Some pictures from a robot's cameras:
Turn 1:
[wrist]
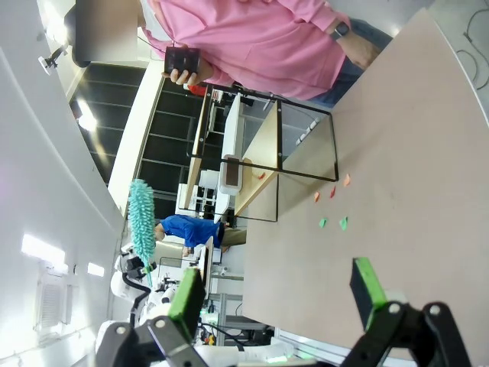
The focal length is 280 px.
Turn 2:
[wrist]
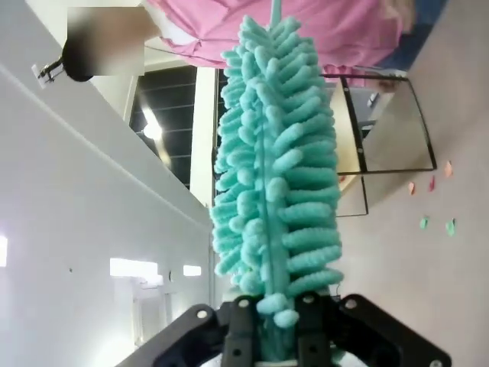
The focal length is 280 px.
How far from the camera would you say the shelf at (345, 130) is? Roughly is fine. It's roughly 47 cm from the lens.
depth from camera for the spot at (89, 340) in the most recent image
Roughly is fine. 177 cm, roughly.
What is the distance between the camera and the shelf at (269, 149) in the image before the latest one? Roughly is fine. Estimated at 65 cm.
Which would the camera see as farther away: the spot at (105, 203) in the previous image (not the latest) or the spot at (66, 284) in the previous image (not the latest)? It would be the spot at (105, 203) in the previous image (not the latest).
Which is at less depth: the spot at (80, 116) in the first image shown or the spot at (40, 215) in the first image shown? The spot at (40, 215) in the first image shown is closest.
